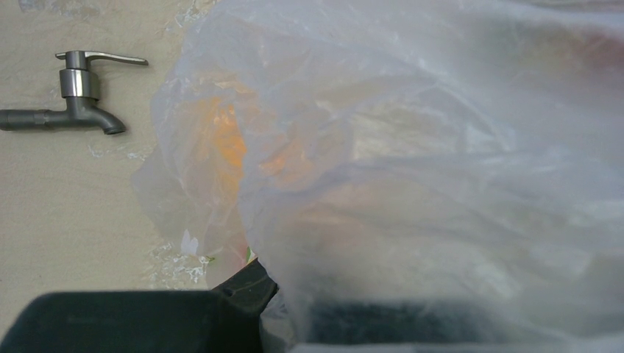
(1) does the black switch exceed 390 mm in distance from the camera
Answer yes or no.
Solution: I can't see the black switch here.
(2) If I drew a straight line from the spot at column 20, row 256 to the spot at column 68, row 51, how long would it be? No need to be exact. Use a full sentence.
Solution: The actual distance between the spot at column 20, row 256 and the spot at column 68, row 51 is close to 197 mm.
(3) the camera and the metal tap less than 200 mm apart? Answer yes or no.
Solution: no
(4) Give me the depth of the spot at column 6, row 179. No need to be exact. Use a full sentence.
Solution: In this image, the depth of the spot at column 6, row 179 is roughly 297 mm.
